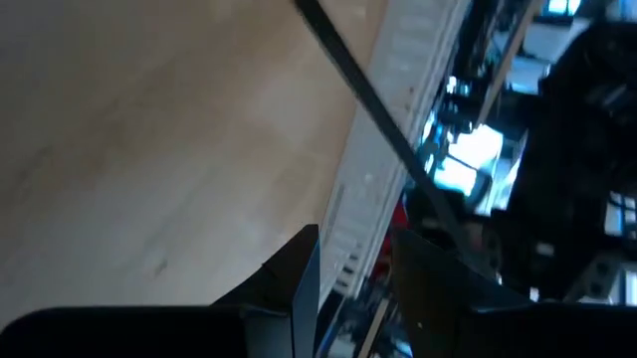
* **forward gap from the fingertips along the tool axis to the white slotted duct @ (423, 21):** 15.1 centimeters
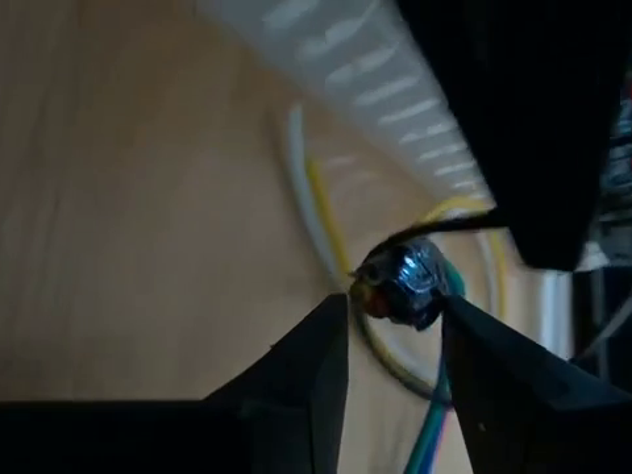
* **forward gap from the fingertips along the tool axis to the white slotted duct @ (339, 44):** 4.3 centimeters
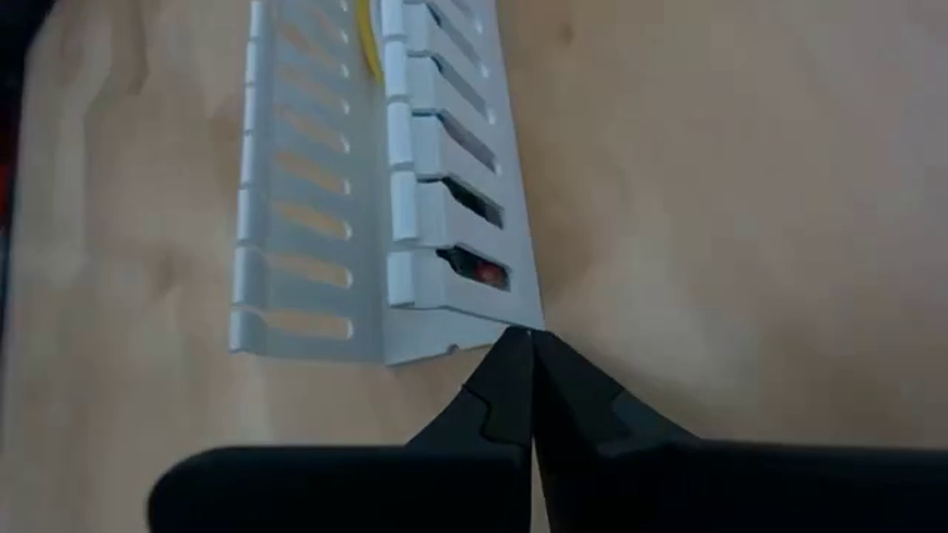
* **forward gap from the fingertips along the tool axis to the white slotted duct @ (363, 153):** 6.0 centimeters
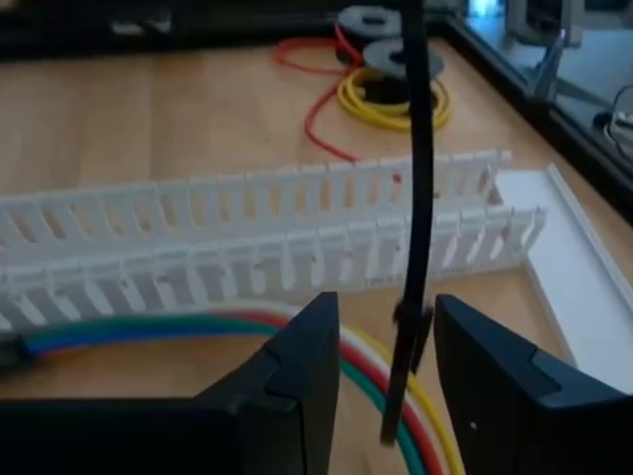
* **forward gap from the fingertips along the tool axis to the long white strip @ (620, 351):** 8.7 centimeters
